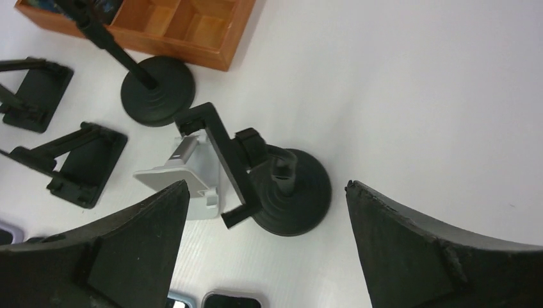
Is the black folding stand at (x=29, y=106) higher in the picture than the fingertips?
yes

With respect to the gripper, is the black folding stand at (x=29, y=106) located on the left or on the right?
left

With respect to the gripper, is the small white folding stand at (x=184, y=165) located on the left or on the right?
left

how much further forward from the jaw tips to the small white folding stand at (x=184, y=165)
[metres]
roughly 0.09 metres

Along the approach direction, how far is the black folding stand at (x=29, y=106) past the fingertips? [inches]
roughly 9 inches

